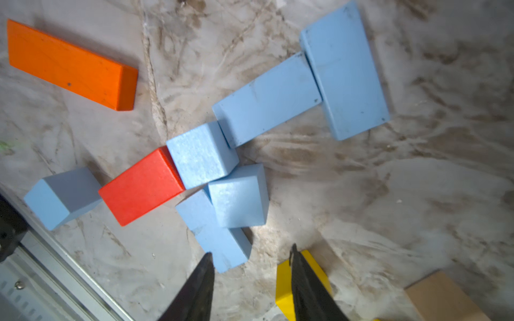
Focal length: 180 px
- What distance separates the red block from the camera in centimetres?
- 11.5 centimeters
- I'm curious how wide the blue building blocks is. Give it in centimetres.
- 3.3 centimeters
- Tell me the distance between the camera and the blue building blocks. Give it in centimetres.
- 10.3 centimeters
